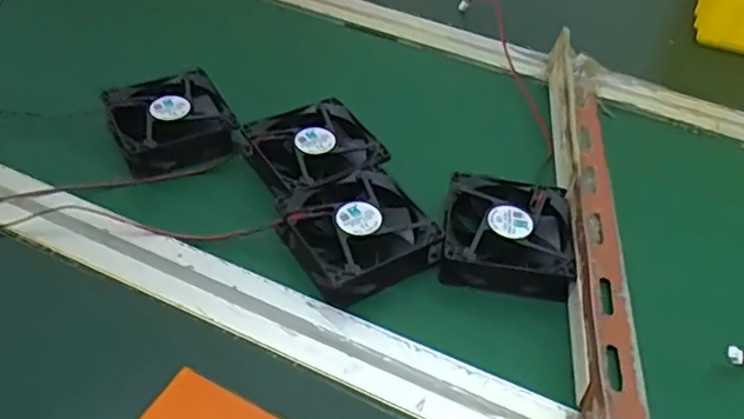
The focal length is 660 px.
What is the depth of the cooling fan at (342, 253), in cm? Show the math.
Endpoints: (299, 264), (418, 207)
Actual size: about 8.4 cm
Size in the image = sqrt((418 - 299)^2 + (264 - 207)^2) = 132 px
Distance = focal length * actual size / size in the image = 660 * 8.4 / 132 = 42.0 cm
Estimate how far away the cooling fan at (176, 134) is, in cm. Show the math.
Endpoints: (113, 137), (230, 107)
Actual size: about 8.9 cm
Size in the image = sqrt((230 - 113)^2 + (137 - 107)^2) = 121 px
Distance = focal length * actual size / size in the image = 660 * 8.9 / 121 = 48.5 cm
